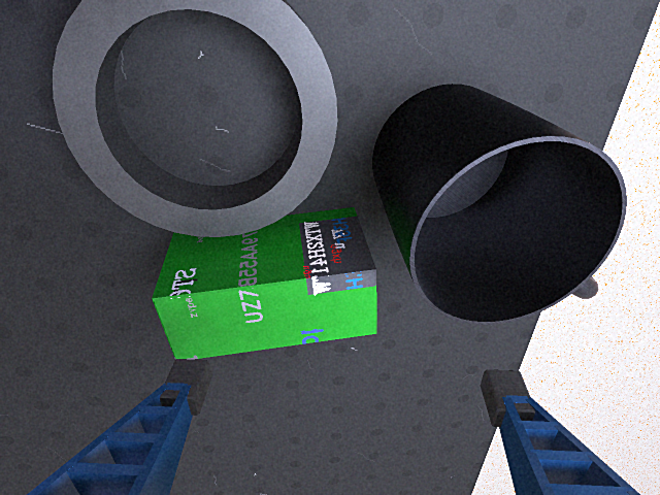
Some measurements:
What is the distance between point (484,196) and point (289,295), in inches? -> 4.6
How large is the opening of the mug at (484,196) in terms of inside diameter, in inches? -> 2.8
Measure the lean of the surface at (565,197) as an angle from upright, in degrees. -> 2
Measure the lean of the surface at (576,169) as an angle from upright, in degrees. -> 2
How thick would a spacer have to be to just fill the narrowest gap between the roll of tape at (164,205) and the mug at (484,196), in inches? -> 0.9
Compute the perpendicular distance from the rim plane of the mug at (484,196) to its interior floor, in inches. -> 3.0
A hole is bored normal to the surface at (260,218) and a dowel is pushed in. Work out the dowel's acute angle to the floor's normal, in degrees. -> 0
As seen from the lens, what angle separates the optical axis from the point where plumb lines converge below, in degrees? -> 34
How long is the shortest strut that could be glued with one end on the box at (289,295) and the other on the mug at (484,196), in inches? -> 0.5
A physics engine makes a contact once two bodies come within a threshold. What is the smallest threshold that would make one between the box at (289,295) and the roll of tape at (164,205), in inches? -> 0.2
